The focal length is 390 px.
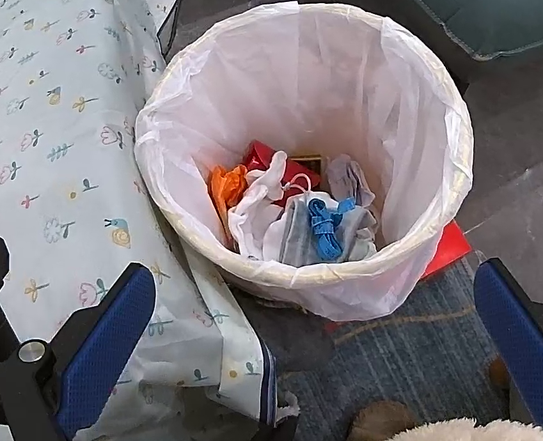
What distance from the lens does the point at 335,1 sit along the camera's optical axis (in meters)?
0.86

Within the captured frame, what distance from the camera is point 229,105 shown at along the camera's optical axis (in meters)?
0.39

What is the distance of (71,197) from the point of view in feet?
0.77

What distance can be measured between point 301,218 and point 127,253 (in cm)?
19.3

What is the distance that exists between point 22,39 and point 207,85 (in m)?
0.21

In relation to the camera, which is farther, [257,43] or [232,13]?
[232,13]

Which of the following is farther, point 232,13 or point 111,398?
point 232,13

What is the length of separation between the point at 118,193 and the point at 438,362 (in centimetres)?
54.4

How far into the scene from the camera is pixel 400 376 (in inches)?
22.36

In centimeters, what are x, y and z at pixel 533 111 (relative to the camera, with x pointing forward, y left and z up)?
(68.4, -55.5, 21.5)

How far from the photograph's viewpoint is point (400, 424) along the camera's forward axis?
51.0 centimetres

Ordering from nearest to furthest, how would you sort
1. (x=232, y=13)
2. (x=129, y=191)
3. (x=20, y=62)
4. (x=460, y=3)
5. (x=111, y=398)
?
1. (x=111, y=398)
2. (x=129, y=191)
3. (x=20, y=62)
4. (x=460, y=3)
5. (x=232, y=13)

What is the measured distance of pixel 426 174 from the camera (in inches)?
12.70

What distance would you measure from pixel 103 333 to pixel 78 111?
226 millimetres

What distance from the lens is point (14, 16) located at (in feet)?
1.09

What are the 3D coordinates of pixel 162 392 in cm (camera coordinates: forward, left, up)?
(21.6, 6.6, -10.4)

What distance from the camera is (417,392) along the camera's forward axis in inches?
21.83

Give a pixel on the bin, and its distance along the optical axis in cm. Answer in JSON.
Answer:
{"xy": [448, 136], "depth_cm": 25.7}
